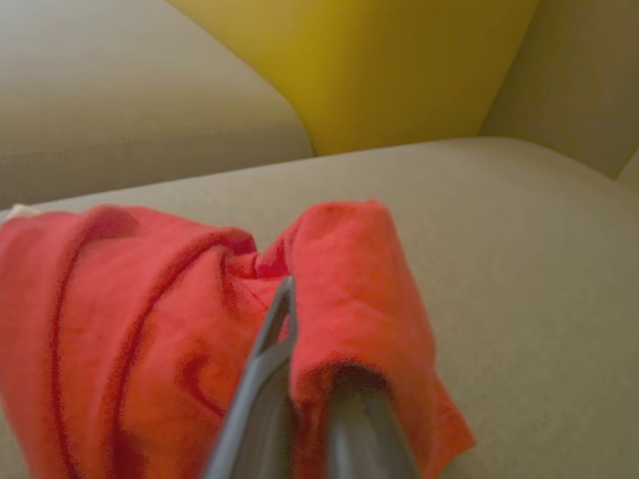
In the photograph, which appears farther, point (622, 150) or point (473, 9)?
point (622, 150)

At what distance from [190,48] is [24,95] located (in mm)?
303

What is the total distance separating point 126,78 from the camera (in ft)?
1.660

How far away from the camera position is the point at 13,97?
0.421 meters

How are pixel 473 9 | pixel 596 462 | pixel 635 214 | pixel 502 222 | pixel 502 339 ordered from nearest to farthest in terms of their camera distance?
pixel 596 462
pixel 502 339
pixel 502 222
pixel 635 214
pixel 473 9

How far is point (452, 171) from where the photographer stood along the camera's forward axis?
421 millimetres

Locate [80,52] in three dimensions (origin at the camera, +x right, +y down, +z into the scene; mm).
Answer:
(-326, -256, 547)

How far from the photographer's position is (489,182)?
0.415 m

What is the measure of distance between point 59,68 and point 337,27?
0.359 meters

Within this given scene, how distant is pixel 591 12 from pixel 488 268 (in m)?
0.511

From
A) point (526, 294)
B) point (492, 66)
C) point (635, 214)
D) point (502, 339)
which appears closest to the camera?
point (502, 339)

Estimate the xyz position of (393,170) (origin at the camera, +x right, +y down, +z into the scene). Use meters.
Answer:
(0.073, -0.066, 0.399)

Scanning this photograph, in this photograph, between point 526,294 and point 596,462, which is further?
point 526,294

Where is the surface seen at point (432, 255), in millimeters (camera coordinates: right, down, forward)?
(81, 12, 292)

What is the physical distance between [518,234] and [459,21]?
362 millimetres

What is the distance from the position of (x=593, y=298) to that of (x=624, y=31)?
467 mm

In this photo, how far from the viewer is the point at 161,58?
0.587 m

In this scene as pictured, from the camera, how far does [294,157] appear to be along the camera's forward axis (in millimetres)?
589

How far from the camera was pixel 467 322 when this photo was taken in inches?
9.69

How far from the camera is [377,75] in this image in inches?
21.93

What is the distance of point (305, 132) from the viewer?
619 mm

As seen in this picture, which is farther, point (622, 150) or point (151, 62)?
point (622, 150)

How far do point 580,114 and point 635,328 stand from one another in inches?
18.06
